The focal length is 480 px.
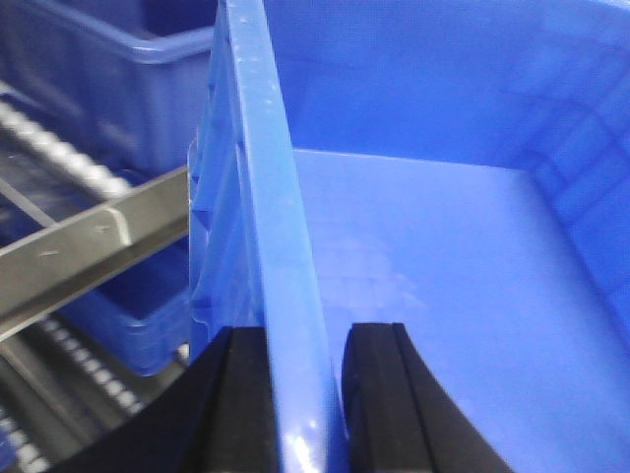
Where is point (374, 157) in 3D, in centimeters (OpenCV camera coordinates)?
(5.7, -4.7, 38.9)

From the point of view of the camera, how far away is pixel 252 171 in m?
0.12

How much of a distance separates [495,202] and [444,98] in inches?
4.35

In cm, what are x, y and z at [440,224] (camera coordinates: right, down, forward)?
(10.6, 0.7, 37.7)

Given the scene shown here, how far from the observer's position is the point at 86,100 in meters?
0.54

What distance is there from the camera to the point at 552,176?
0.43m

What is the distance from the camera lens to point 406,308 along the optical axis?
1.042 ft

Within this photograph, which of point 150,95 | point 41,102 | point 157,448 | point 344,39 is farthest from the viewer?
point 41,102

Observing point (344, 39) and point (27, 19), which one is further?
point (27, 19)

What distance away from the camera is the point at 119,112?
51.9 cm

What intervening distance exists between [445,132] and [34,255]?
36.8 centimetres

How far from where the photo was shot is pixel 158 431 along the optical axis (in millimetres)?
74

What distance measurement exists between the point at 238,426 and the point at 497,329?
0.971ft

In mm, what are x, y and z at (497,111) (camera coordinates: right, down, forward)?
(149, -80, 375)

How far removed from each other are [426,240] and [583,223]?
0.15 metres

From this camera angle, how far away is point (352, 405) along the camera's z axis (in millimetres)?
90

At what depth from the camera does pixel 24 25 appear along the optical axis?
546 mm

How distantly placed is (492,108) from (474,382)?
7.89 inches

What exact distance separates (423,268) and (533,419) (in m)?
0.11

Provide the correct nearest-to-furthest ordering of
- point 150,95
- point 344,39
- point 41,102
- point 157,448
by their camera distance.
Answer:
1. point 157,448
2. point 344,39
3. point 150,95
4. point 41,102

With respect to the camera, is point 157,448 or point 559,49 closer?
point 157,448

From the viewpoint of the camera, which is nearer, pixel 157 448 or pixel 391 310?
pixel 157 448

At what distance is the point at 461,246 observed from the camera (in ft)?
1.22
